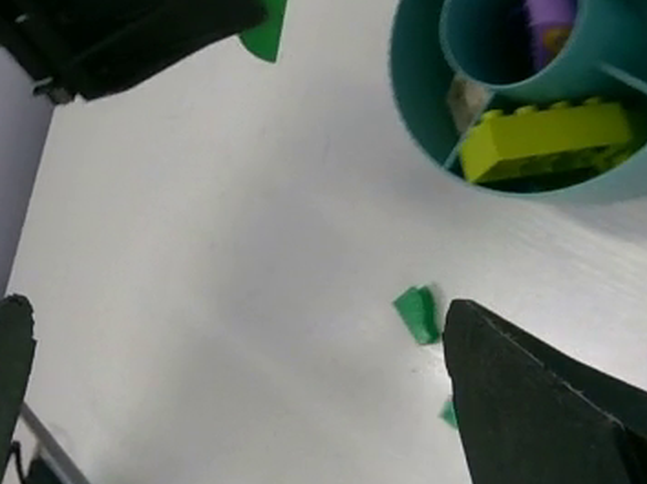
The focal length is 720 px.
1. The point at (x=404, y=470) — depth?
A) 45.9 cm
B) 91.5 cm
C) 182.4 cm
A
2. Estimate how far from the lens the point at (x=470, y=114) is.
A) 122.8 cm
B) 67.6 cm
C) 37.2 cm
C
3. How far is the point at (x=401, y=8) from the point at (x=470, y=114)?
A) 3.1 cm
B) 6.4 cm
B
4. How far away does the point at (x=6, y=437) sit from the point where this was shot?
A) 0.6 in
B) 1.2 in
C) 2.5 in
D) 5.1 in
D
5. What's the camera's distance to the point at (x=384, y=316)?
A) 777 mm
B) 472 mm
B
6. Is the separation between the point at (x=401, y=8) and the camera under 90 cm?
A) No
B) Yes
B
